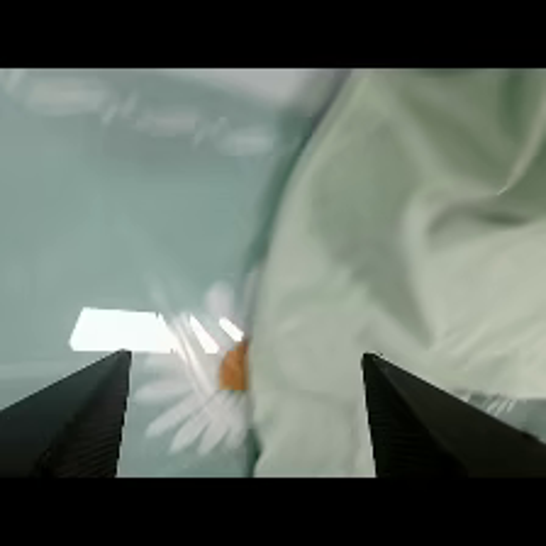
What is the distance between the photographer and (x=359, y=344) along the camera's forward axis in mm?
339

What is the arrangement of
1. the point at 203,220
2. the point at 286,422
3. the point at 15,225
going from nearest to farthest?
the point at 15,225 < the point at 203,220 < the point at 286,422

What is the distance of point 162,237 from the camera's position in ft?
0.758

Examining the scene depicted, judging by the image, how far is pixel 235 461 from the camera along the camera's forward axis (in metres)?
0.333

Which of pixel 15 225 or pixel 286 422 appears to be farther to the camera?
pixel 286 422

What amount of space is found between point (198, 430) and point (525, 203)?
239 mm

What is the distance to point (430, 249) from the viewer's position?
1.086 ft

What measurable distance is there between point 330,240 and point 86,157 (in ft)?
0.417

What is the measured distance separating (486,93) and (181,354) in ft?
0.651

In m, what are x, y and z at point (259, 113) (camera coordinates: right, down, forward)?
(0.002, -0.066, 0.229)

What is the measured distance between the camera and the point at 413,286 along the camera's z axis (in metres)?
0.339

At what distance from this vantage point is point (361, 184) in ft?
0.908

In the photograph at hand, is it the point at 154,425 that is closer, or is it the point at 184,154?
the point at 184,154

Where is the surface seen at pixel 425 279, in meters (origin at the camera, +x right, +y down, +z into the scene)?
(0.100, -0.002, 0.342)

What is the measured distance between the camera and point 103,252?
220 mm

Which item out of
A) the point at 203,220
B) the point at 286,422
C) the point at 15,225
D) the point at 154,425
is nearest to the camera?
the point at 15,225

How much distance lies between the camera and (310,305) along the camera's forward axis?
29.8cm

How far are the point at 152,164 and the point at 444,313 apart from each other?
23.3 cm

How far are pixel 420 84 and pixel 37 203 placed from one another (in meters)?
0.176

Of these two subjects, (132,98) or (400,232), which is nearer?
(132,98)

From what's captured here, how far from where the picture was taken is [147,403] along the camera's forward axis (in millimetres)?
272

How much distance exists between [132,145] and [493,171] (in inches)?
8.43

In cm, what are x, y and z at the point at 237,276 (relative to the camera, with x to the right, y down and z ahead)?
(-0.8, -0.3, 26.2)
